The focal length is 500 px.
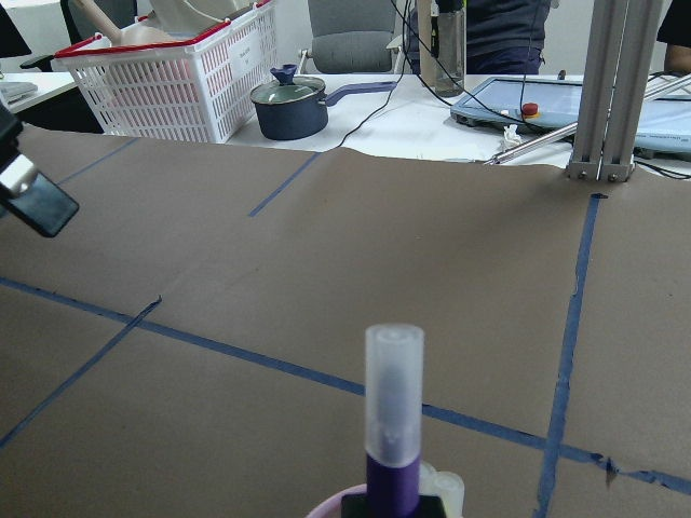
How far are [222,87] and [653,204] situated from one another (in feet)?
2.835

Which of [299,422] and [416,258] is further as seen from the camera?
[416,258]

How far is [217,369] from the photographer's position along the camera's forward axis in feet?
1.458

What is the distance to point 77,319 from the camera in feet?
1.743

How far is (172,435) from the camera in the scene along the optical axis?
39.4cm

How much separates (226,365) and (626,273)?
1.249 ft

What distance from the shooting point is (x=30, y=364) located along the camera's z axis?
0.485 m

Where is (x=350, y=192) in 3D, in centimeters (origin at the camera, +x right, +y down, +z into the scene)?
(0.5, -8.7, 67.4)

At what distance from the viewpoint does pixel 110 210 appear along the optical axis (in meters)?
0.731

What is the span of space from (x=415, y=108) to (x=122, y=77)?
63.1cm

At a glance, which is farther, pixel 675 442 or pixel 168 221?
pixel 168 221

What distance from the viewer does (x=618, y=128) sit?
55.5 centimetres

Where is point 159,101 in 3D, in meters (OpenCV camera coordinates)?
(-0.393, -0.326, 1.047)

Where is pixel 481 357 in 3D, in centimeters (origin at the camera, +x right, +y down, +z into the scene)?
(11.1, 8.3, 41.2)

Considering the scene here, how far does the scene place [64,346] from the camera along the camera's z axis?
498mm

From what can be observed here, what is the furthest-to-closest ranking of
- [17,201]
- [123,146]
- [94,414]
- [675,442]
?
[123,146], [94,414], [675,442], [17,201]

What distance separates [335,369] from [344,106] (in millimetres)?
916

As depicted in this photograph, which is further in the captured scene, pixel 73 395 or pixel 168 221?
pixel 168 221

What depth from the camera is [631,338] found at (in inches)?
16.02

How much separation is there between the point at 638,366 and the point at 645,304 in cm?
7.5

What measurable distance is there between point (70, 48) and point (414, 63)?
0.820m

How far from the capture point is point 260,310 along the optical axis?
0.502m

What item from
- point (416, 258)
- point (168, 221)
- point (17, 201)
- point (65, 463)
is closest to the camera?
point (17, 201)
